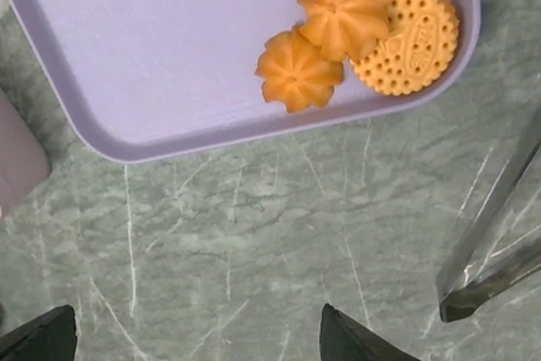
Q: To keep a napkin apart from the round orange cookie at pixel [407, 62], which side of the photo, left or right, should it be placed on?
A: Left.
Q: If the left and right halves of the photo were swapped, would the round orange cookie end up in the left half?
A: Yes.
